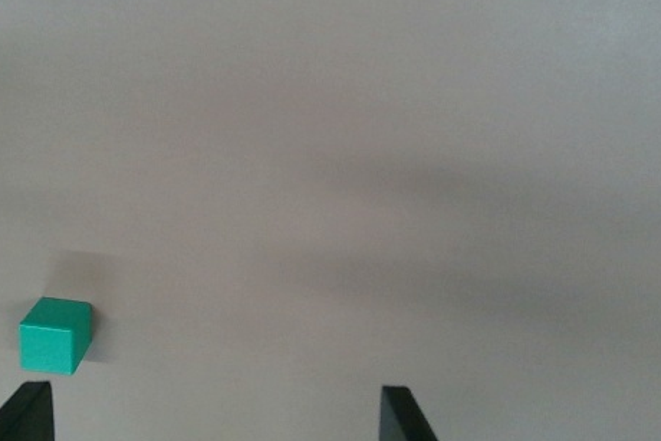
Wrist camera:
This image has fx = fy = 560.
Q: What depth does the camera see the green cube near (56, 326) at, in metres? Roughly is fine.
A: 0.49
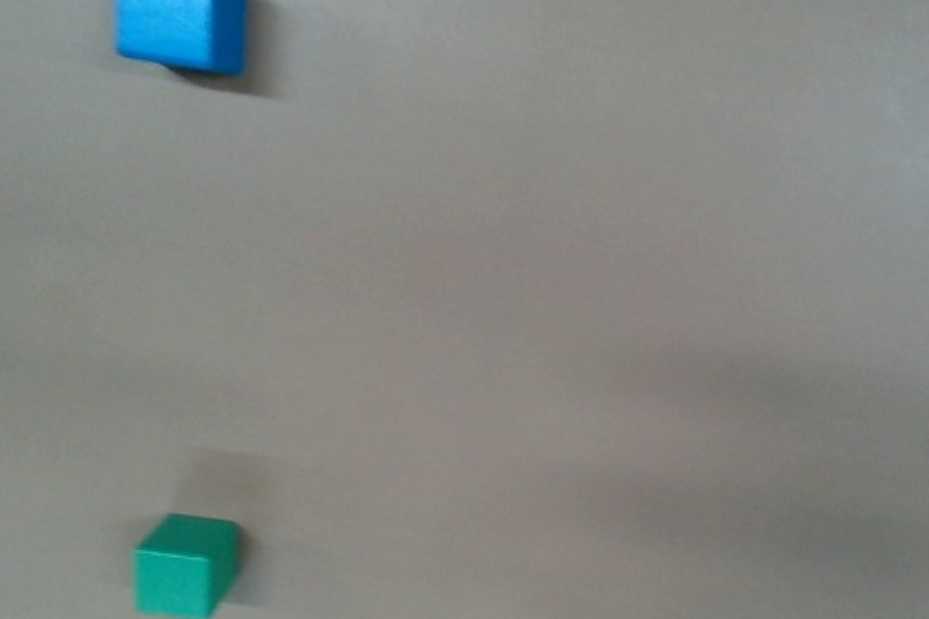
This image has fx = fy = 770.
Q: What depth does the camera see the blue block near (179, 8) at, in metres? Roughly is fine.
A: 0.39
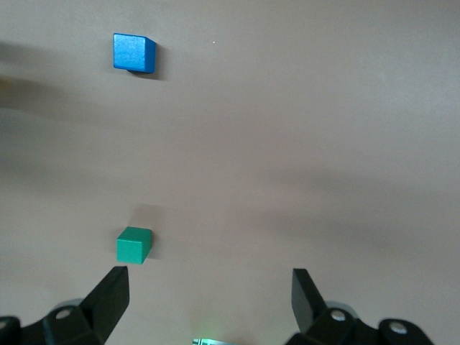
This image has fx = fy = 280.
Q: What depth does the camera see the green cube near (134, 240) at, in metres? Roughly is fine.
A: 0.51
